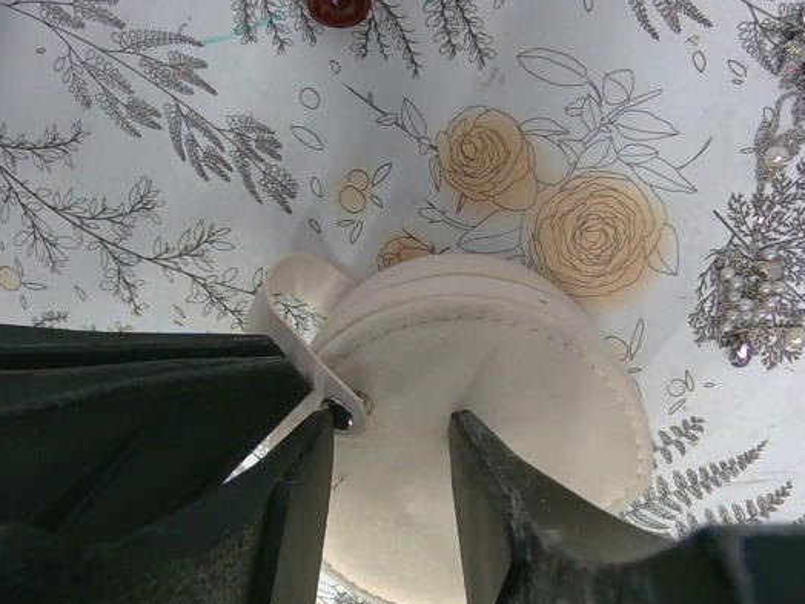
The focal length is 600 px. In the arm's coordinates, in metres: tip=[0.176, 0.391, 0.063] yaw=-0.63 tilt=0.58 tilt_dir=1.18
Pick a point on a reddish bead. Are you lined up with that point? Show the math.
Reddish bead: pixel (337, 2)
Where the gripper would land: (393, 419)
Offset right in the image ≈ -0.022 m
Offset up in the image ≈ 0.104 m
Image right, in the arm's axes = (cos(yaw), sin(yaw)) = (cos(-0.63), sin(-0.63)) = (0.808, -0.589)
Image up, in the arm's axes = (-sin(yaw), cos(yaw)) = (0.589, 0.808)
Move = offset right * image right + offset up * image up = -0.022 * (0.808, -0.589) + 0.104 * (0.589, 0.808) = (0.043, 0.097) m
Target = tip + move = (0.176, 0.391) + (0.043, 0.097) = (0.219, 0.488) m
Distance to move = sqrt(0.043^2 + 0.097^2) = 0.106 m
Lined up (within 0.02 m)? 0.106 >= 0.02, so no
